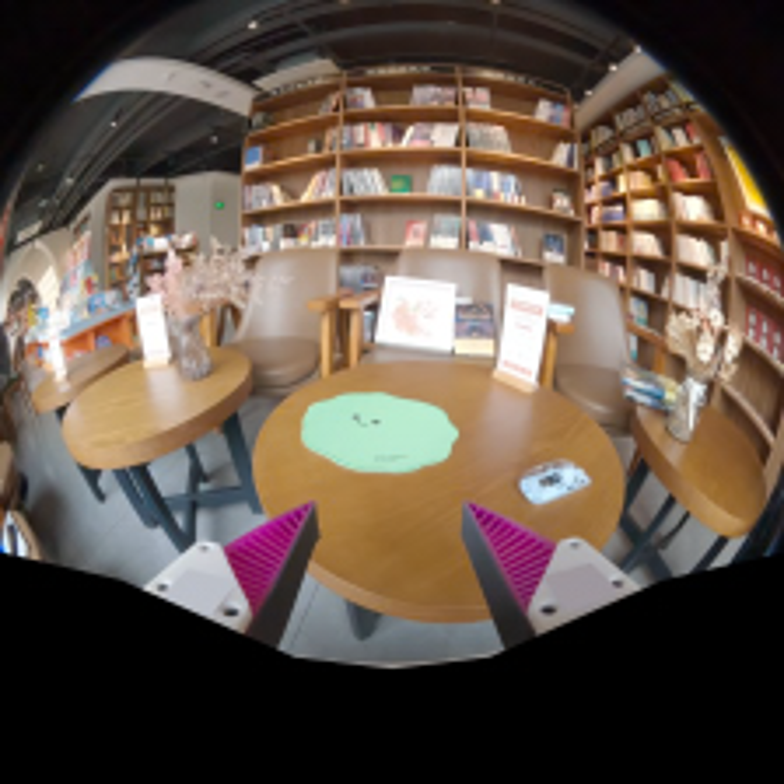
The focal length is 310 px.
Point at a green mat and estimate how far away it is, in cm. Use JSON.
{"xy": [379, 432], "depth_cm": 48.0}
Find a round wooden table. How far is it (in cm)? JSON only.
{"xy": [421, 526], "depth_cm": 31.5}
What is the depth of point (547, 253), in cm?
187.1
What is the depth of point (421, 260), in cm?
123.7
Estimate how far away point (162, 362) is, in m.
0.724
